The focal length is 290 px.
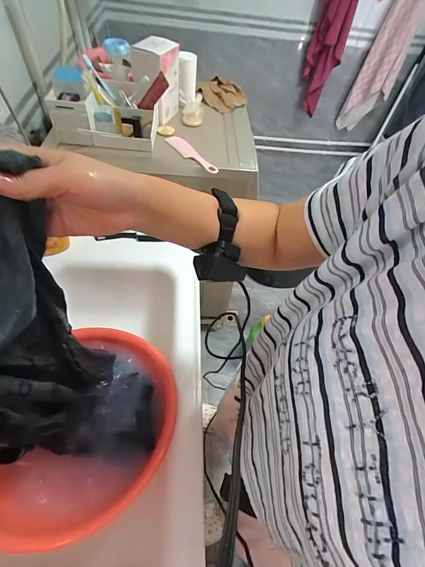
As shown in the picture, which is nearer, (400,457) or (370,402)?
(400,457)

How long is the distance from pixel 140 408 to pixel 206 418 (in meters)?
0.805

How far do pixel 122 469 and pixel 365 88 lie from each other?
2.310 metres

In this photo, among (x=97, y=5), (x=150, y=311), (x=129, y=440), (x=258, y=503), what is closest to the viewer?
(x=258, y=503)

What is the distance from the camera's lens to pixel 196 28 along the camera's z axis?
1.417 m

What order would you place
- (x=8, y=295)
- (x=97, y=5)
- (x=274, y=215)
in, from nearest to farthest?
1. (x=8, y=295)
2. (x=274, y=215)
3. (x=97, y=5)

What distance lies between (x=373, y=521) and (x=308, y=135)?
2344mm

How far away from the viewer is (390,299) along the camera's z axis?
0.194 metres

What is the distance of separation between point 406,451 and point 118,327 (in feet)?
2.366

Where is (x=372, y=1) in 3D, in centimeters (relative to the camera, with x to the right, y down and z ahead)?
(88.7, -156.4, 159.0)

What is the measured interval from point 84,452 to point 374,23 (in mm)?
2497

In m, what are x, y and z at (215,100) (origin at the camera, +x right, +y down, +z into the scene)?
(0.011, -0.624, 0.978)

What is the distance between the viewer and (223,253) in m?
0.324

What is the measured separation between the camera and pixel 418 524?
146mm

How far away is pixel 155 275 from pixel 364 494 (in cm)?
64.5

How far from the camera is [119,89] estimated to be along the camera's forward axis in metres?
0.768

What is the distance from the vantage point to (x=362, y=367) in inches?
7.82

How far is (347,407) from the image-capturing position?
200 millimetres

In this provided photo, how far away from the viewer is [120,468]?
20.09 inches

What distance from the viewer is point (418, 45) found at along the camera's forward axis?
5.553ft

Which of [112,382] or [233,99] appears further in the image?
[233,99]

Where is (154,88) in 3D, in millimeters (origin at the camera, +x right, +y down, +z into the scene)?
(-146, -492, 724)

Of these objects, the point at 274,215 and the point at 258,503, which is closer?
the point at 258,503
